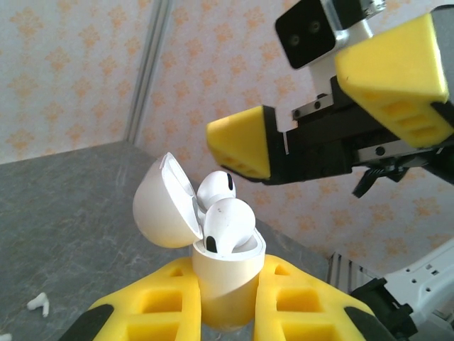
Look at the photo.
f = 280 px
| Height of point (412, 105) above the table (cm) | 38.6 |
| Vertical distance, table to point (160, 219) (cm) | 33.4 |
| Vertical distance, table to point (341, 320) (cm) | 34.1 |
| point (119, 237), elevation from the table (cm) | 0.0 |
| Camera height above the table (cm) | 38.1 |
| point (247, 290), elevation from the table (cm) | 32.6 |
